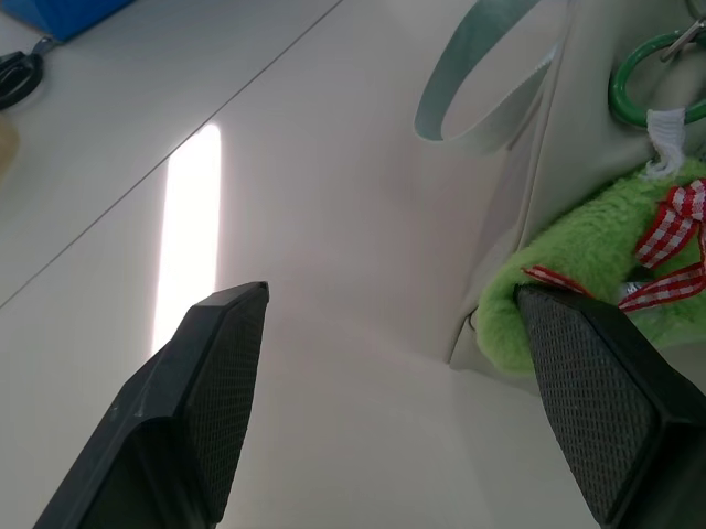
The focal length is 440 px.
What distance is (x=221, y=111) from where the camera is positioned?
310mm

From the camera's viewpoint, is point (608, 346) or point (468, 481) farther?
point (468, 481)

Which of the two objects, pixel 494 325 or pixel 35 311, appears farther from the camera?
pixel 35 311

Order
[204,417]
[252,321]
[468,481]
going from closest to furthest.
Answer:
1. [204,417]
2. [252,321]
3. [468,481]

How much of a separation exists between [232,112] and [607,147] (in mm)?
267

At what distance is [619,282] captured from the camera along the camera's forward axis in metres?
0.092

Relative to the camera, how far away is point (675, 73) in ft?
0.320

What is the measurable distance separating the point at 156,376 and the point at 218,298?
0.99 inches

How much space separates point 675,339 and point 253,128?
267 mm

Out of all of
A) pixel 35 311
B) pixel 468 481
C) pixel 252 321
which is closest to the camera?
pixel 252 321

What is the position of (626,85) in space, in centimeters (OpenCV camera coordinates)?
(6.2, -4.2, 9.8)

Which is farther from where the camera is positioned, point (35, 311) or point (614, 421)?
point (35, 311)

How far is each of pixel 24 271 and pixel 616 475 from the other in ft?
0.991

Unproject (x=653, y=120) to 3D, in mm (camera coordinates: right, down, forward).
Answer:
(65, -32, 93)

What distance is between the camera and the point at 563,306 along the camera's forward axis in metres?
0.082

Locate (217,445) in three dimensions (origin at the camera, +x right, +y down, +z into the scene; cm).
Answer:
(-2.2, 2.9, 6.9)

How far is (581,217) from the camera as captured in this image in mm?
99

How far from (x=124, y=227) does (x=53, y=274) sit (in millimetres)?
47

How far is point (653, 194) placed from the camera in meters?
0.093

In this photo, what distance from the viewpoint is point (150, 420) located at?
59 mm

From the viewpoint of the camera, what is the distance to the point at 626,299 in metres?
0.095

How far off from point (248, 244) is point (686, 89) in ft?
0.663

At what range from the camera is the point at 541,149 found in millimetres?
99
